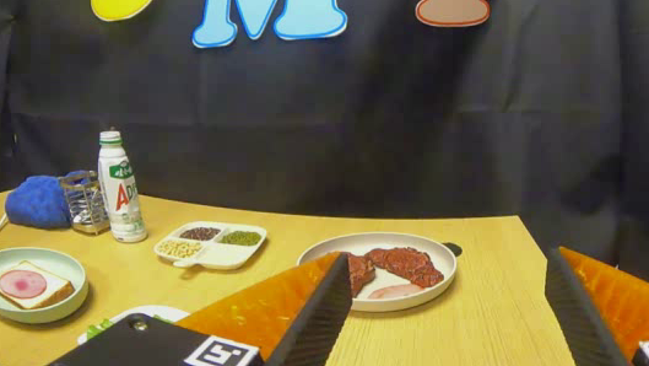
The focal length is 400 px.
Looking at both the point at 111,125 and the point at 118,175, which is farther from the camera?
the point at 111,125

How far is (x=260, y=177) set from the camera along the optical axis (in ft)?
2.42

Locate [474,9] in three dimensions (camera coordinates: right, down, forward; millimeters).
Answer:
(218, -301, 522)

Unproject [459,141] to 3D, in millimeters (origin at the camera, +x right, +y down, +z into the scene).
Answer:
(212, -72, 606)

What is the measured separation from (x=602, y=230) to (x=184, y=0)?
937 millimetres

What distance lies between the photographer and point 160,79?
763 mm

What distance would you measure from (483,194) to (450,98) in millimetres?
189

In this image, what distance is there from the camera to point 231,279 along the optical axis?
47.0 cm

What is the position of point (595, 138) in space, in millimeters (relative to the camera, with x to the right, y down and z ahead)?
(425, -67, 529)

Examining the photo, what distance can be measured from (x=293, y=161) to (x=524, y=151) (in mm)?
391

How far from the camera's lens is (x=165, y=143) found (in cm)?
79.4

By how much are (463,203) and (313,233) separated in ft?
0.82

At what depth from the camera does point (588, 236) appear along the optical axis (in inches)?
23.14

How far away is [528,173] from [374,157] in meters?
0.25

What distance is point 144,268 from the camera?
0.49 meters

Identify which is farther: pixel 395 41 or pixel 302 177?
pixel 302 177

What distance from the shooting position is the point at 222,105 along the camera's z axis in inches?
28.53

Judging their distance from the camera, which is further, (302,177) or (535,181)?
(302,177)

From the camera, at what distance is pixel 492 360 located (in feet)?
0.92

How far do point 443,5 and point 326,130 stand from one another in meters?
0.30

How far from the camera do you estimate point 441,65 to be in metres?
0.58
